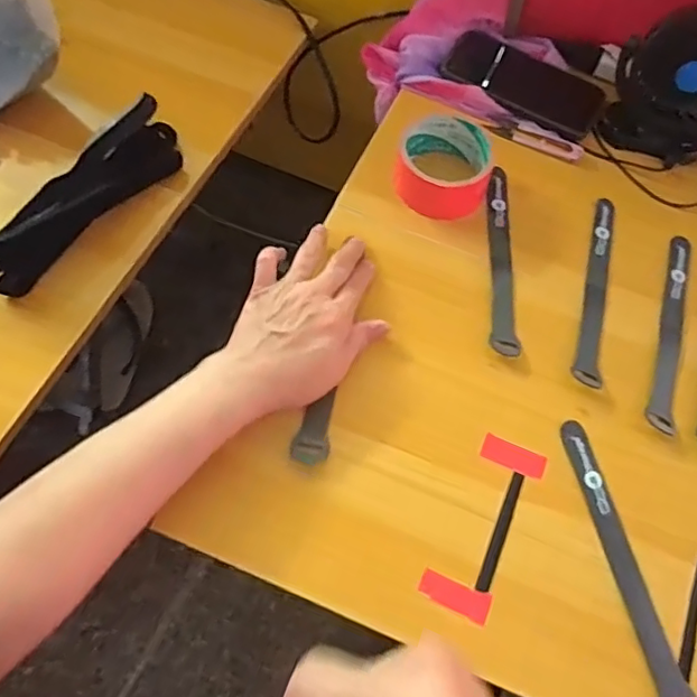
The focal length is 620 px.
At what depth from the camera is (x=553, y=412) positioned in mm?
478

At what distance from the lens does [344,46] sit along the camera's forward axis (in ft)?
2.678

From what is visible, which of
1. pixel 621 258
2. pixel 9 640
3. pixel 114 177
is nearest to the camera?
pixel 9 640

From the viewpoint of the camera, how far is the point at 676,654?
16.38 inches

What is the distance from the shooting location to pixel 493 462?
1.534ft

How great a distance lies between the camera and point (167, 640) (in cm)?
96.5

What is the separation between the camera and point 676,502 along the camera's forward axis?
0.454 metres

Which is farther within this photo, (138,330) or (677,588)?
(138,330)

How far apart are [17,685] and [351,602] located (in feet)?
2.262

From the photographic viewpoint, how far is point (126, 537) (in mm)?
415

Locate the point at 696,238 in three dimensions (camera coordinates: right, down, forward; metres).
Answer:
(0.328, -0.105, 0.546)

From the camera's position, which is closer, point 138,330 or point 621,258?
point 621,258

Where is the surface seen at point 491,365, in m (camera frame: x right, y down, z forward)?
(0.117, 0.011, 0.495)

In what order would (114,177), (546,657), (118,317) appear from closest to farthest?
(546,657)
(114,177)
(118,317)

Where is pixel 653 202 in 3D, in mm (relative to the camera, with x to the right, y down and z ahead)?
(296, -142, 561)

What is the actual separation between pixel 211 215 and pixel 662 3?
806 millimetres

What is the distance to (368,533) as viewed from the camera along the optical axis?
1.513 ft

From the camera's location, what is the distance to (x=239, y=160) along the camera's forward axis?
109.2 centimetres

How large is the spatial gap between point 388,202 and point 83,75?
436 mm

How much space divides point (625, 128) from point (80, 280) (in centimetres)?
55.6

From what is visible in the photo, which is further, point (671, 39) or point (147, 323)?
point (147, 323)

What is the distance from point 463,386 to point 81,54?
597mm

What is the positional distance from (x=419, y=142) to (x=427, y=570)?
0.363 meters
